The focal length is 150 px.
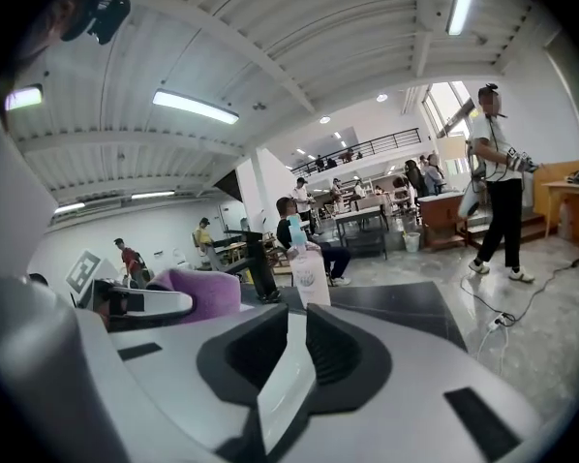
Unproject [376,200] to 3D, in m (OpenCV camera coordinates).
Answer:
(1.473, -0.527, 2.232)

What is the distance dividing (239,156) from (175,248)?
380.2 cm

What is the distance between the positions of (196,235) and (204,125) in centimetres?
268.3

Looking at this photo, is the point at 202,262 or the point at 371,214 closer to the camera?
the point at 371,214

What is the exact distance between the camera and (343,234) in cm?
249.0

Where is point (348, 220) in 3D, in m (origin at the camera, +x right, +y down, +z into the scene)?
(0.894, -0.172, 2.126)

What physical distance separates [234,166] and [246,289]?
12.726 feet

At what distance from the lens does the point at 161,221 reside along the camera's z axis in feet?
13.321

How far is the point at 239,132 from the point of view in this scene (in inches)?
104.29

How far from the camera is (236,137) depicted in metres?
2.793

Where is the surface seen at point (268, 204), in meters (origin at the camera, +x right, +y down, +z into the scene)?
(-0.451, -0.576, 3.119)

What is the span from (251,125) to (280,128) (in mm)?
585

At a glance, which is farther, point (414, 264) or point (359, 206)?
point (359, 206)

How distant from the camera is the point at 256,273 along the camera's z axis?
1.227 feet

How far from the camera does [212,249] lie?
3.739 meters

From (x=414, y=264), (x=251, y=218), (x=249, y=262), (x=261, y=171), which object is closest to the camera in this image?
(x=249, y=262)

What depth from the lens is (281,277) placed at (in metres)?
2.454

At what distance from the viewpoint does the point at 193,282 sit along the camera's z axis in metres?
0.149

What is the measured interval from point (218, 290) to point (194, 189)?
224.44 inches

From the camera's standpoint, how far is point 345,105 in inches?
78.66

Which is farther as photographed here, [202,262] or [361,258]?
[202,262]

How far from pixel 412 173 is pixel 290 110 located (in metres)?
2.454

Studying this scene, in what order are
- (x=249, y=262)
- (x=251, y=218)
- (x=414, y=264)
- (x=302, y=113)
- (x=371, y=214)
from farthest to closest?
1. (x=251, y=218)
2. (x=302, y=113)
3. (x=371, y=214)
4. (x=414, y=264)
5. (x=249, y=262)
